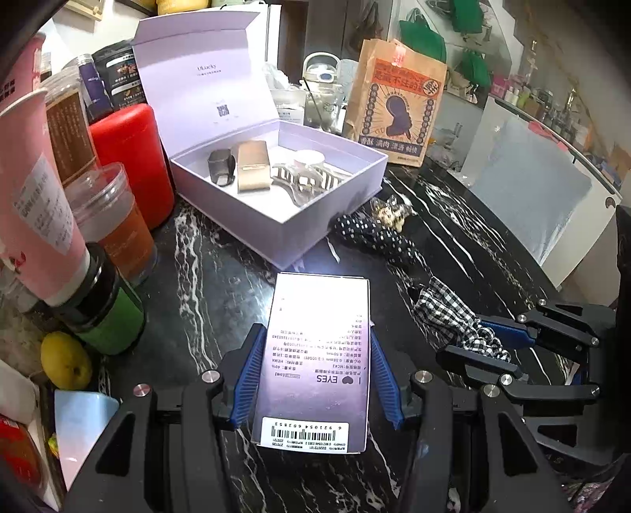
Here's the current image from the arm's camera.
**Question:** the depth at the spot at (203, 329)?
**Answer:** Approximately 0.189 m

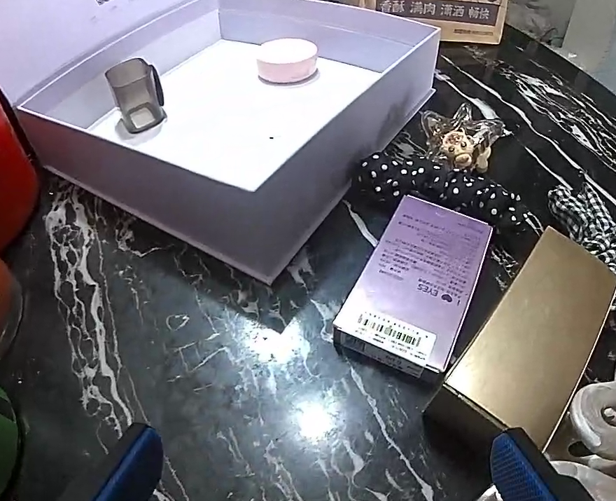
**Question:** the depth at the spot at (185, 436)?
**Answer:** Approximately 0.162 m

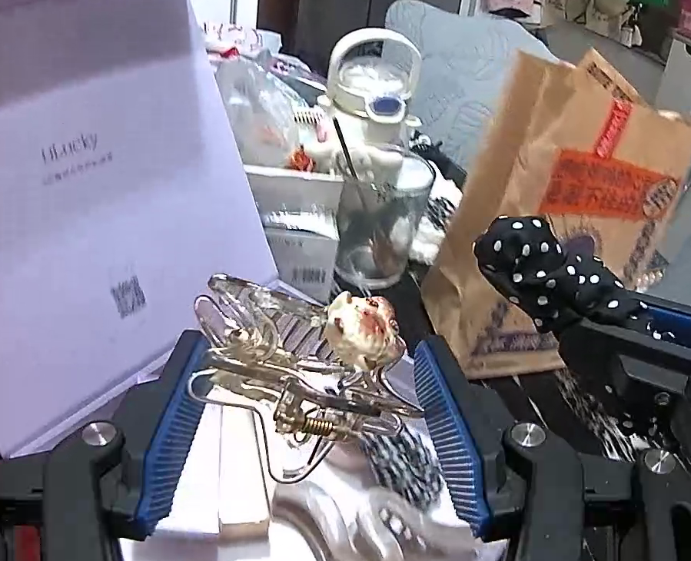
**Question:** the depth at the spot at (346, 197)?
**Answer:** Approximately 0.381 m

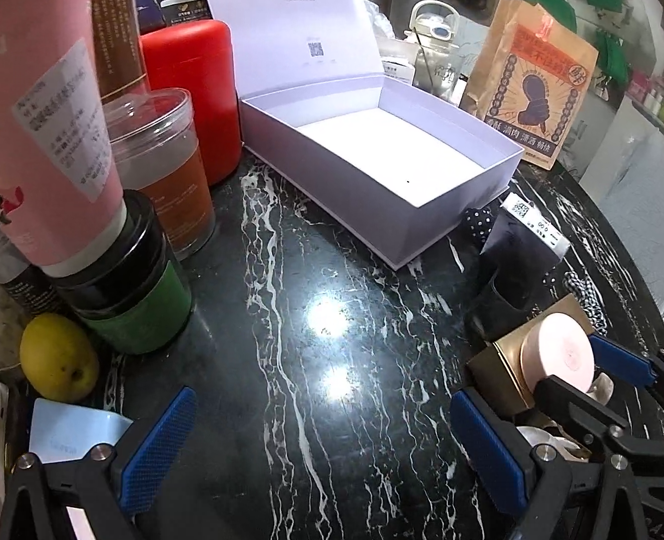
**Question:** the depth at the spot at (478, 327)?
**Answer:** Approximately 0.191 m

